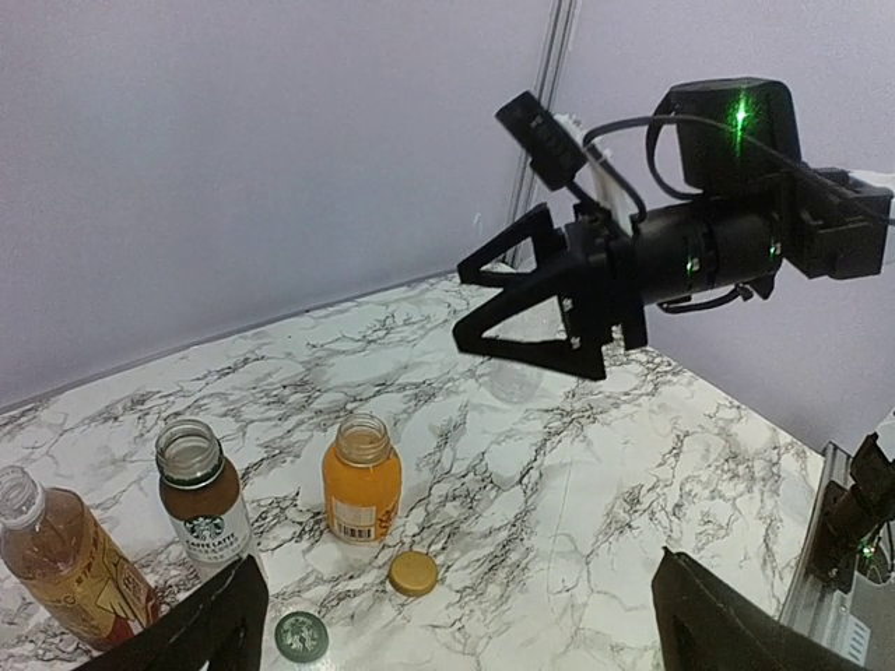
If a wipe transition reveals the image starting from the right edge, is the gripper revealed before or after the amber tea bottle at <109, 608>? before
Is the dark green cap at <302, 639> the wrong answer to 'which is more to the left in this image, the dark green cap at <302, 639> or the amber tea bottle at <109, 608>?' yes
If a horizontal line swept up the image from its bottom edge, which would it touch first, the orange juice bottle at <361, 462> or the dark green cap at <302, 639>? the dark green cap
